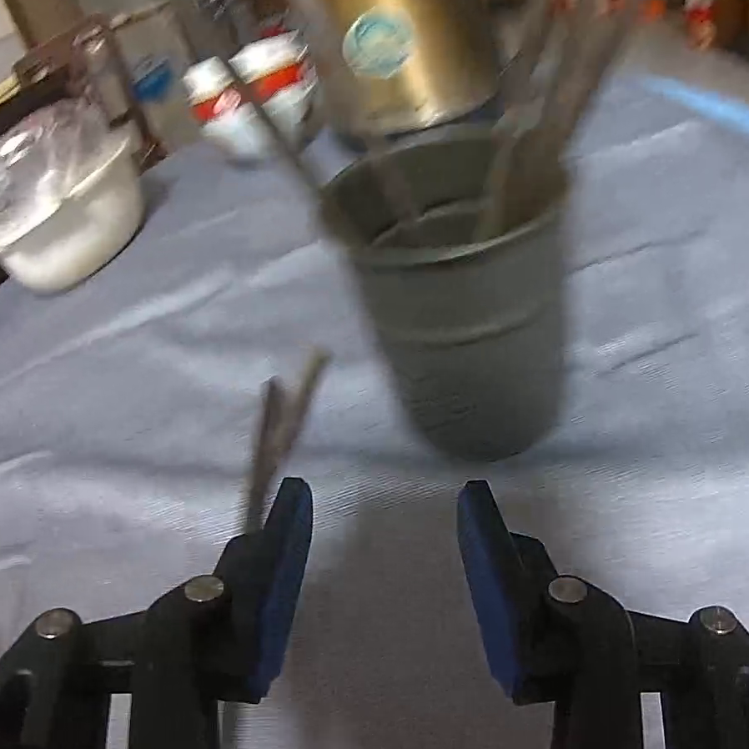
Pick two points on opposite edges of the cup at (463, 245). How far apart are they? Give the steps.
Real size ≈ 12.0 cm
Endpoints: (418, 137), (542, 435)
Size in pixels = √((542 - 418)² + (435 - 137)²) = 323 px
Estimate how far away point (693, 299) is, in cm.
21.9
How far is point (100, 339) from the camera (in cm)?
33.6
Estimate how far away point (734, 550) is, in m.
0.137
